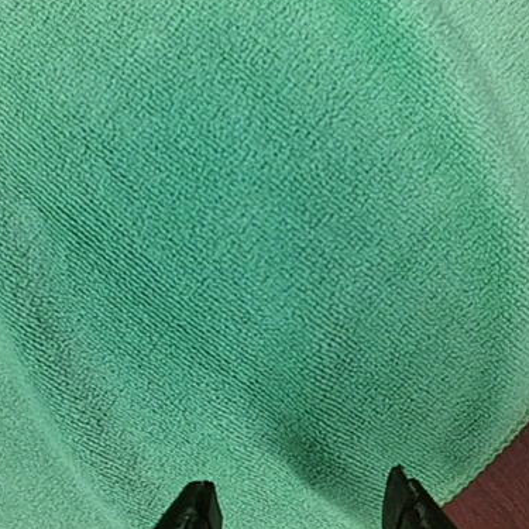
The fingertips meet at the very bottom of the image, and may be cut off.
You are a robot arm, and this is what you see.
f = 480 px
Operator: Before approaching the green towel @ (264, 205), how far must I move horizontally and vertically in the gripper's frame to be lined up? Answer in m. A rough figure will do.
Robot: left 0.01 meters and up 0.05 meters
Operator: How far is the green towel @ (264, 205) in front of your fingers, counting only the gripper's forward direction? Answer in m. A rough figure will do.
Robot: 0.04 meters
